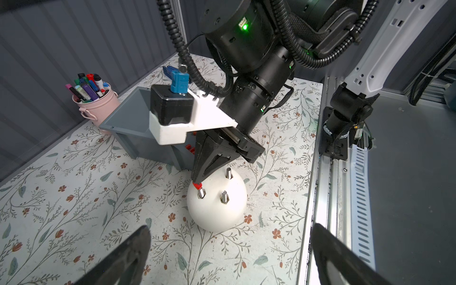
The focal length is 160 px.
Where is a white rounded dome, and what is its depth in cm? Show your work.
Location: (217, 209)
Endpoints: (190, 215), (246, 188)
Size in pixels = √((246 − 190)² + (215 − 188)²) = 62 px
Physical size ≈ 11.1 cm
Depth = focal length × physical size / size in pixels = 160 × 11.1 / 62 = 28.6 cm
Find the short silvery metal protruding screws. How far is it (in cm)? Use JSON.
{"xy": [201, 192], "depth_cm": 26.4}
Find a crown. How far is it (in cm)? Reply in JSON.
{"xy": [229, 172], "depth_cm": 28.3}
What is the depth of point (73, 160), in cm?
44.8
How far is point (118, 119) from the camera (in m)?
0.39
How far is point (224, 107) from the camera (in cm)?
20.6
